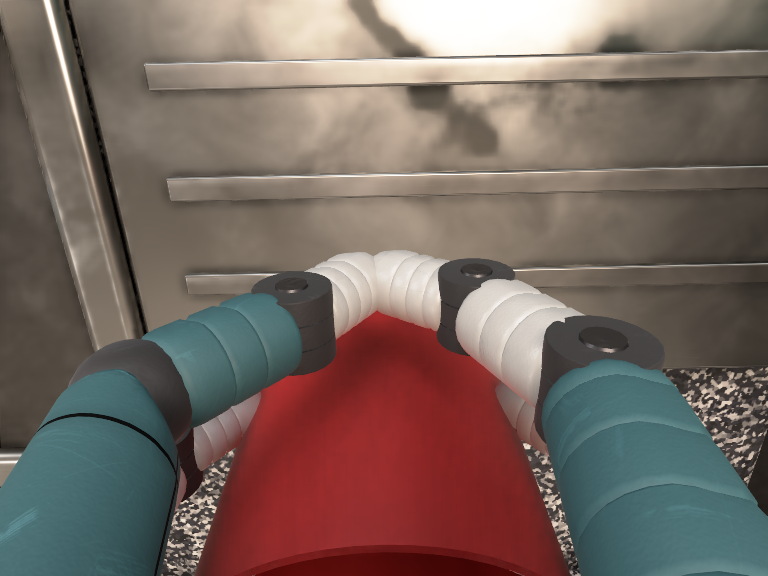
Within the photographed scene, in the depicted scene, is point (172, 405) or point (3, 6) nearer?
point (172, 405)

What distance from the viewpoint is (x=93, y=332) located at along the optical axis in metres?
0.374

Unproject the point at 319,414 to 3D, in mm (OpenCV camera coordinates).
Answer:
(-14, 28, 115)

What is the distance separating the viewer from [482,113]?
1.061ft

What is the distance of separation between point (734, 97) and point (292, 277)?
0.339 metres

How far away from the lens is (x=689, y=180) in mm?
336

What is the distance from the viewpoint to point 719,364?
0.401m

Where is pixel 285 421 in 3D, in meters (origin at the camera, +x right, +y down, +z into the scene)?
(-0.023, 0.031, 0.118)

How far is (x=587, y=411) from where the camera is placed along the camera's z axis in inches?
2.63

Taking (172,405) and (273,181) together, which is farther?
(273,181)

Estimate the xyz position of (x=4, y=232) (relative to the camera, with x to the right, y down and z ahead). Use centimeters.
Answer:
(-26.4, -3.9, 35.9)

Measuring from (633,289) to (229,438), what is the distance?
330 mm

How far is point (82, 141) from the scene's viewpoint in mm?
320

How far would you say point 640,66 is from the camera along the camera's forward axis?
0.307 metres

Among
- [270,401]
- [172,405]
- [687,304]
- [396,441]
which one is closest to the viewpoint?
[172,405]

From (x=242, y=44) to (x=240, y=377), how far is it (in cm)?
27.7

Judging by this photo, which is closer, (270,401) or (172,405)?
(172,405)

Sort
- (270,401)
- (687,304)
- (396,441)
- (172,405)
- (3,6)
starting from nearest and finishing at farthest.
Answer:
(172,405)
(396,441)
(270,401)
(3,6)
(687,304)

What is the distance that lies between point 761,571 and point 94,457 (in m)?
0.067

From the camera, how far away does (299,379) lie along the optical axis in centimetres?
13.0

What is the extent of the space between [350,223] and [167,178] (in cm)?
12.1

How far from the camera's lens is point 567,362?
7.6 cm

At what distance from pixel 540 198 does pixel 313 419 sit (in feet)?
0.905
